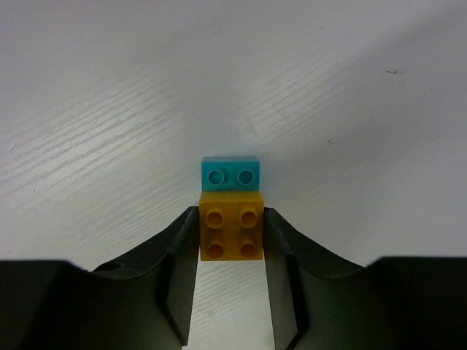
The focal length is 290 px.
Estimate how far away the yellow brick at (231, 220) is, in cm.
14.7
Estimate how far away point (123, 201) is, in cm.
17.3
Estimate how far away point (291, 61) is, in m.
0.161
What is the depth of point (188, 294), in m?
0.114
